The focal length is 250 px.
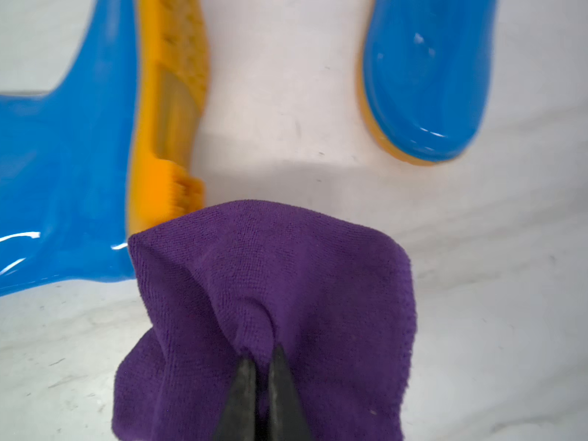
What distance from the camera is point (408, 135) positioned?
0.187 metres

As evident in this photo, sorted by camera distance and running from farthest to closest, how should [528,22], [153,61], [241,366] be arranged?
[528,22] → [153,61] → [241,366]

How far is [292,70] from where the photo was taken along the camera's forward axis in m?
0.221

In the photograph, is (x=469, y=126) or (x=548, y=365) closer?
(x=469, y=126)

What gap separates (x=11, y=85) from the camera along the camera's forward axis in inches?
7.72

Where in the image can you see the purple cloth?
(281, 275)

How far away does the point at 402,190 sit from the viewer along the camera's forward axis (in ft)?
0.702

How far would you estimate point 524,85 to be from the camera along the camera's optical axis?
234 mm

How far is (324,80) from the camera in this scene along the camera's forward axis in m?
0.222

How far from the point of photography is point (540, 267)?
21.4 centimetres

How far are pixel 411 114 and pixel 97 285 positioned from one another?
26.7 centimetres

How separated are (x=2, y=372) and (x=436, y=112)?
0.370 meters

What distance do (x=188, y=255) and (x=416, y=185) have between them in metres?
0.188

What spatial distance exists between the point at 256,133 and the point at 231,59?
0.232 ft

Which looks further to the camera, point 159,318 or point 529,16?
point 529,16

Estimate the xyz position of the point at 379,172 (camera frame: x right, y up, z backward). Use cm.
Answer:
(6.9, 3.7, -21.5)

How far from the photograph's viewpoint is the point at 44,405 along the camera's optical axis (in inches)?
6.53

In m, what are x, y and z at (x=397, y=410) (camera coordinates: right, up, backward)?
(0.033, -0.059, -0.087)
